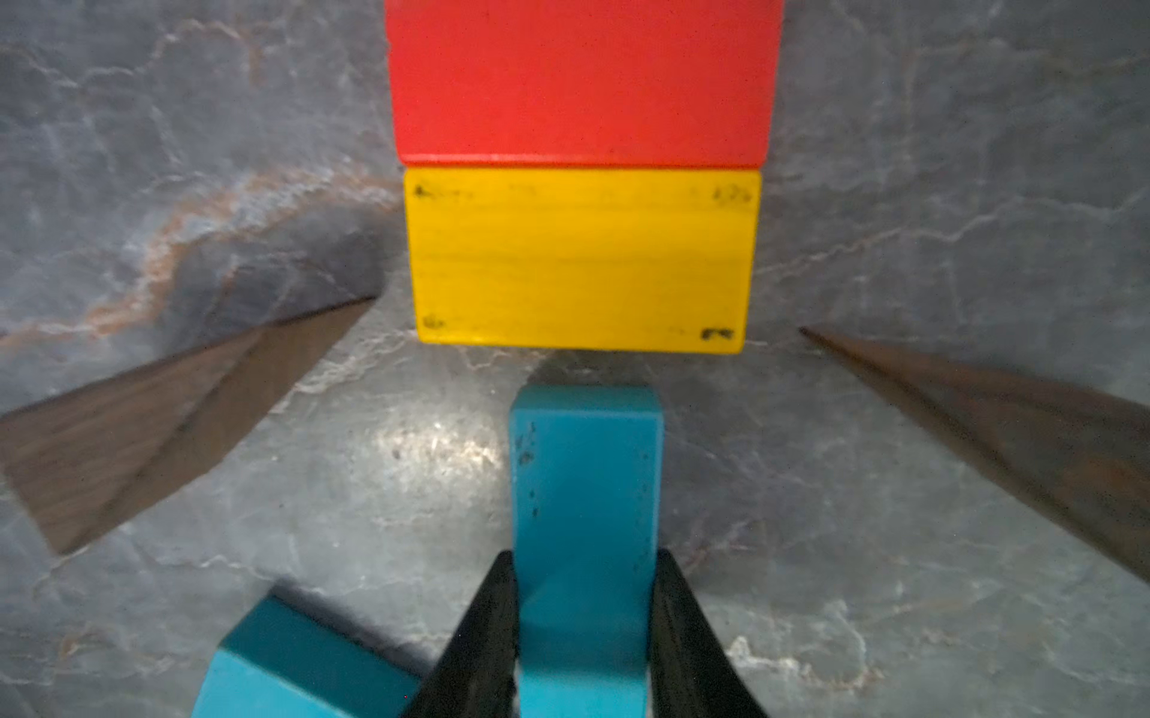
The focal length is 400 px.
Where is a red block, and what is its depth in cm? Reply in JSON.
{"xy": [596, 83], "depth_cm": 6.3}
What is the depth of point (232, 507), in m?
0.103
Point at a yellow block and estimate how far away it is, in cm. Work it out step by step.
Location: (557, 258)
Opposite edges: (410, 258), (752, 262)
Span in pixels = √((752 − 410)² + (262 − 258)²) = 342 px
Actual span ≈ 5.8 cm
Depth = focal length × actual span / span in pixels = 400 × 5.8 / 342 = 6.8 cm
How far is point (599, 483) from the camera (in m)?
0.077
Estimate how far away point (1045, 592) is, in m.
0.095
